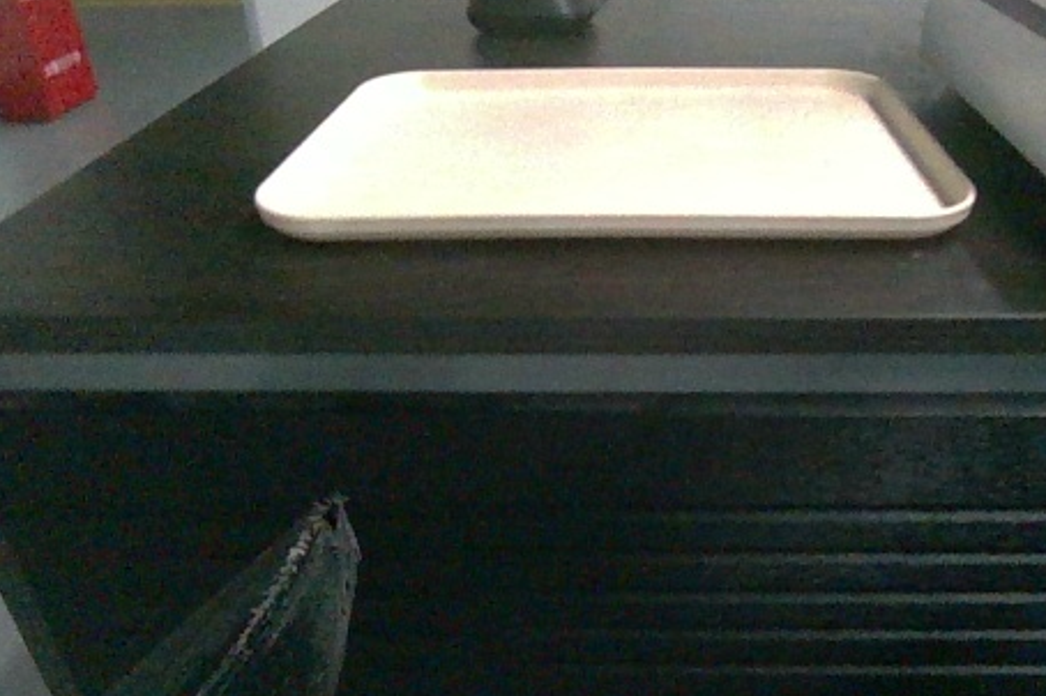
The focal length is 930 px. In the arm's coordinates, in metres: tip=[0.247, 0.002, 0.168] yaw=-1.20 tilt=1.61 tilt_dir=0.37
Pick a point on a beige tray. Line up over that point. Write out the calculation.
Beige tray: at (448, 153)
Going straight down, the gripper lands: below the picture
Gap right in the picture ≈ -0.108 m
Gap up in the picture ≈ 0.387 m
Picture right, in the arm's axes = (cos(yaw), sin(yaw)) = (cos(-1.20), sin(-1.20)) = (0.362, -0.932)
Picture up, in the arm's axes = (-sin(yaw), cos(yaw)) = (0.932, 0.362)
Move = gap right · picture right + gap up · picture up = -0.108 · (0.362, -0.932) + 0.387 · (0.932, 0.362) = (0.322, 0.241) m
New position = tip + move = (0.247, 0.002) + (0.322, 0.241) = (0.569, 0.243) m
Distance to move = √(0.322² + 0.241²) = 0.402 m
Lined up before the move (within 0.02 m)? 0.402 ≥ 0.02, so no
